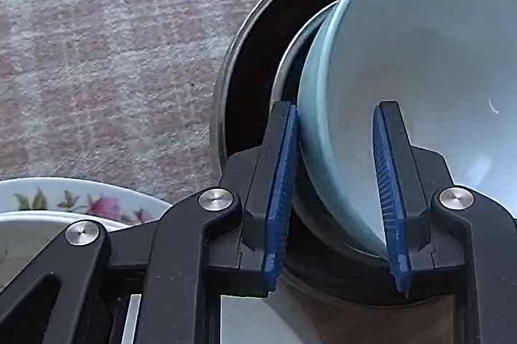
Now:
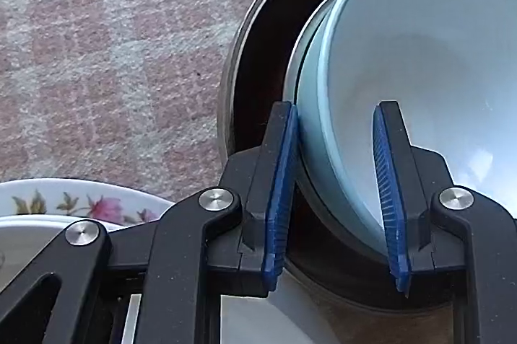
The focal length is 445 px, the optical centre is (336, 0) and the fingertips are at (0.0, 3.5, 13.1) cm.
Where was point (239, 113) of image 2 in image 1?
[231, 122]
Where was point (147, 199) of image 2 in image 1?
[144, 199]
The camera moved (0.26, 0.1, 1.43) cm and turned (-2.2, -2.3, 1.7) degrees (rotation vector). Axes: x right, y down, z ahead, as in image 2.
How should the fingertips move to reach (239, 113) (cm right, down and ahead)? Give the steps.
Same point in image 1: (231, 122)
Lens distortion: too large to triangulate
Estimated depth ~ 13.1 cm
Right of the camera ~ -3.0 cm
Down from the camera ~ 3.5 cm
From the fingertips = (right, down, depth) - fingertips = (-3.0, 3.5, 13.1) - (0.0, 3.5, 13.1) = (-3.0, 0.0, 0.0) cm
If I closed now, would that point be between the fingertips? maybe
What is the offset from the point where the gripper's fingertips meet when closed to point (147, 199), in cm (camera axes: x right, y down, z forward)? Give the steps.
Same point in image 1: (144, 199)
Lens distortion: large, but it mostly cancels out here
Without the rotation = (144, 199) rotated by (2.2, 2.3, -1.7) degrees = (173, 181)
Parallax in x = 173 - 147 = 26 px
Pixels from centre = 173 - 336 = -163 px
Depth = (focal length * move right - pixels from centre * move ahead) / parallax = (445 * 0.26 - (-163) * 1.43) / 26 = (115.7 - (-233.09)) / 26 = 348.79 / 26 = 13.4 cm
Right of the camera ~ -6.6 cm
Down from the camera ~ 7.0 cm
From the fingertips = (right, down, depth) - fingertips = (-6.6, 7.0, 13.4) - (0.0, 3.5, 13.1) = (-6.6, 3.5, 0.3) cm
If I closed now, would that point be between the fingertips? no
